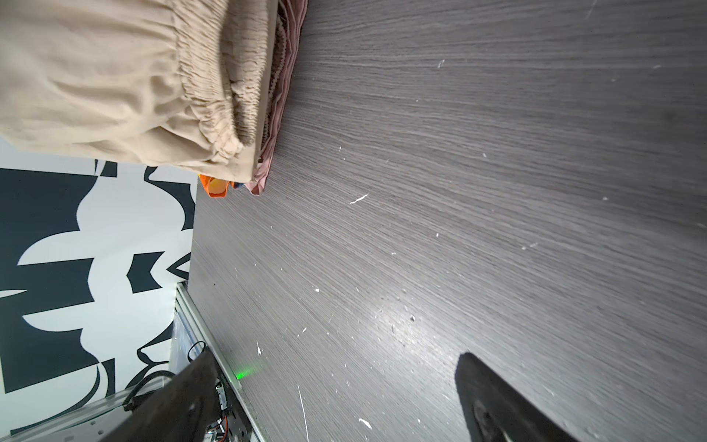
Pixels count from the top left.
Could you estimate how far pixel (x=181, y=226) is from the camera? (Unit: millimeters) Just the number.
605
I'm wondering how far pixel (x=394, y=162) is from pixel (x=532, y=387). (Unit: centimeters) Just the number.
18
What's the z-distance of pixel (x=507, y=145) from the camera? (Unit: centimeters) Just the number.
16
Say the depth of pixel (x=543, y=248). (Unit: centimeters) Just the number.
15
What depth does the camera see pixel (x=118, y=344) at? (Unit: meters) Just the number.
0.60
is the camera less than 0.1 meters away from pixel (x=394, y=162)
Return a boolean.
false
